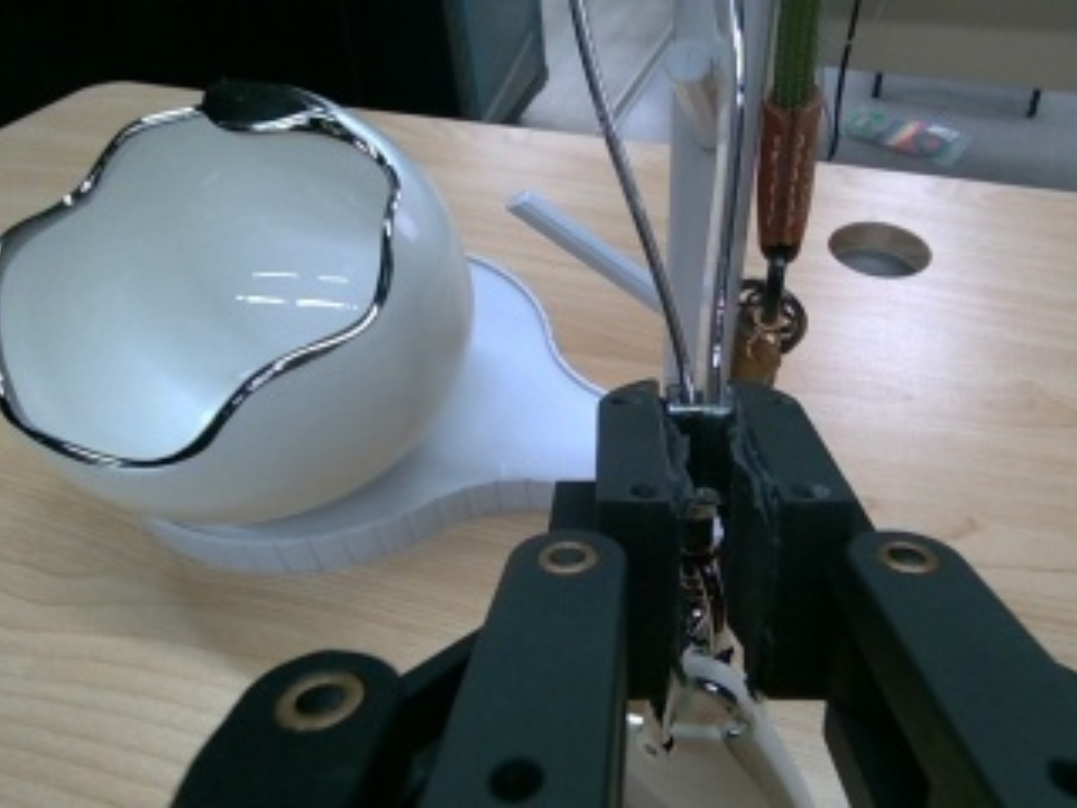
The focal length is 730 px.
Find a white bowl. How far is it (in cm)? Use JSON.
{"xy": [227, 304], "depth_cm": 25.8}
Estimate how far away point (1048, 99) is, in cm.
199.8
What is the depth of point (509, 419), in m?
0.26
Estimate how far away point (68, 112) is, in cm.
48.8
